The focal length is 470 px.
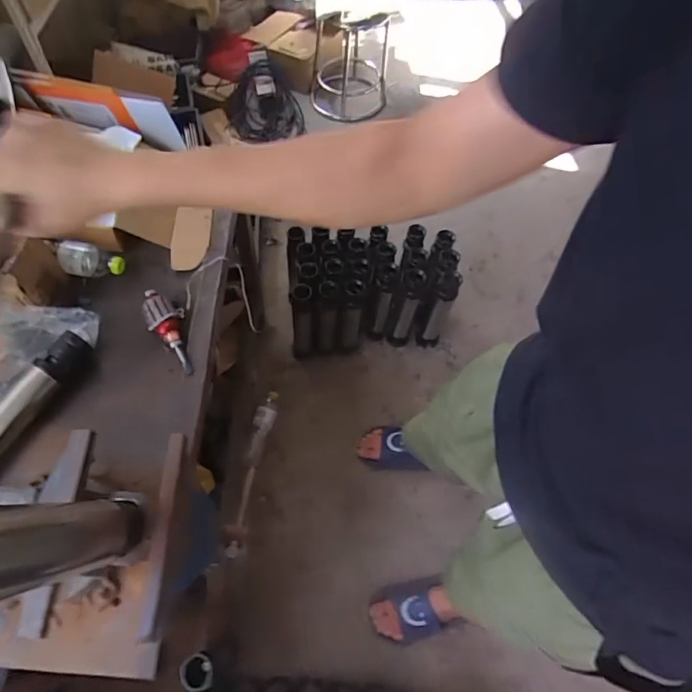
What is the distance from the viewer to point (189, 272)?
901 mm

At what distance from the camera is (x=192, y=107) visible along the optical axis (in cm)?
208.8

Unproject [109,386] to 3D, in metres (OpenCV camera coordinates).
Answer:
(-0.407, 0.068, 0.770)

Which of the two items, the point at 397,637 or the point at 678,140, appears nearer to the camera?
the point at 678,140

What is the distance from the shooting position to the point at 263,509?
1.363 m

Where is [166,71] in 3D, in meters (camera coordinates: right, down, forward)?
(-0.931, -1.426, 2.209)

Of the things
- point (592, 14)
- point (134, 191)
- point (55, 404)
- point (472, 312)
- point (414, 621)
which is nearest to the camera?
point (592, 14)

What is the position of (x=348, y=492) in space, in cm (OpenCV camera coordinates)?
(-0.4, 41.9, 142.8)

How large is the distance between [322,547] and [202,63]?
2.414 m

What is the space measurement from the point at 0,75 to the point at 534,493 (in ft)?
4.003

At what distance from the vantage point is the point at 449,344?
1.725 meters

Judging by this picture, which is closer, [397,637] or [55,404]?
[55,404]

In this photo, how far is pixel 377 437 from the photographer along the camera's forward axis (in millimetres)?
1500

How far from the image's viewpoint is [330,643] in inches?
48.74

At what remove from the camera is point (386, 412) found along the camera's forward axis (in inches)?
61.71

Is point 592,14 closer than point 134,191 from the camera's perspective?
Yes

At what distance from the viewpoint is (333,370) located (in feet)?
5.289

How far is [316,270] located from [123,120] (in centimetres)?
65.3

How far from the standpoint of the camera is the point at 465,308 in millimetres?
1808

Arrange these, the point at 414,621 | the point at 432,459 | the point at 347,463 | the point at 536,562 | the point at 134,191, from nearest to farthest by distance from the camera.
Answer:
the point at 134,191 < the point at 536,562 < the point at 432,459 < the point at 414,621 < the point at 347,463

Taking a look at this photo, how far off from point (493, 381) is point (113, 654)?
0.606 metres

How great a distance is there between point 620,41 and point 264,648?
1.334 meters

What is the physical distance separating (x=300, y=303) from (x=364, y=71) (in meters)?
1.905
